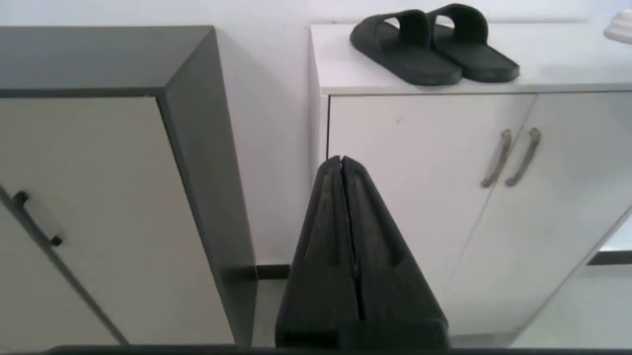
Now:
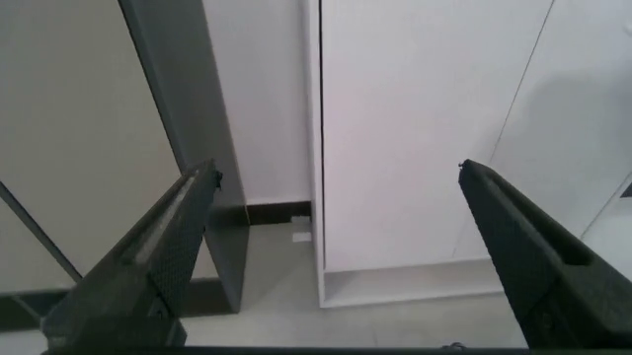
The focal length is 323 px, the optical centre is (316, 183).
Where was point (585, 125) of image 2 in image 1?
[579, 159]
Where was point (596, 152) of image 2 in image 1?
[591, 183]
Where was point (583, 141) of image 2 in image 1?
[577, 173]
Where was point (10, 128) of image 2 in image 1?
[33, 159]
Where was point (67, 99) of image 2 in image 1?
[86, 134]
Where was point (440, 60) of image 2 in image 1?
[437, 100]
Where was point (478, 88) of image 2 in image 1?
[474, 125]
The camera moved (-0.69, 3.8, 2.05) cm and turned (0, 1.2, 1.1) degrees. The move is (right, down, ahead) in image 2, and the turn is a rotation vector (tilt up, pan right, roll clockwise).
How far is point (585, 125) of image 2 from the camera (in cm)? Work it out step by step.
In image 1: (579, 159)
Lens distortion: small
With the camera's turn undone = (579, 159) rotated by (0, -1.2, -1.1) degrees = (567, 155)
Shift in y = 155 - 125 = 30 px
Pixels from centre = 155 - 183 = -28 px
Depth = (focal length × move down - pixels from centre × move ahead) / shift = (323 × 3.8 - (-28) × 2.05) / 30 = (1227.4 - (-57.4)) / 30 = 1284.8 / 30 = 42.8 cm
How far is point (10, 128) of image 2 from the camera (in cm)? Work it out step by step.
In image 1: (33, 159)
Lens distortion: small
With the camera's turn undone = (33, 159) rotated by (0, -1.2, -1.1) degrees = (20, 164)
Shift in y = 164 - 128 = 36 px
Pixels from centre = 164 - 183 = -19 px
Depth = (focal length × move down - pixels from centre × move ahead) / shift = (323 × 3.8 - (-19) × 2.05) / 36 = (1227.4 - (-38.95)) / 36 = 1266.35 / 36 = 35.2 cm
